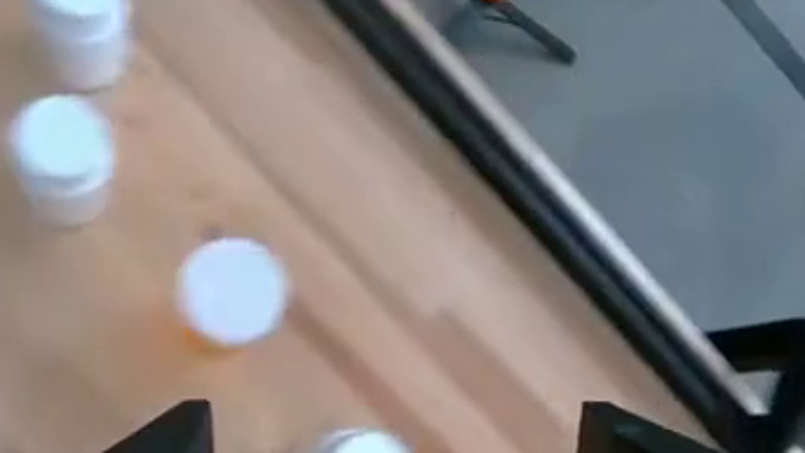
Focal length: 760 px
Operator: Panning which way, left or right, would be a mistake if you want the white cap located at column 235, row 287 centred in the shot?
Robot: Right
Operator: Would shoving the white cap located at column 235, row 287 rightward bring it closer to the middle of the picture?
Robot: Yes
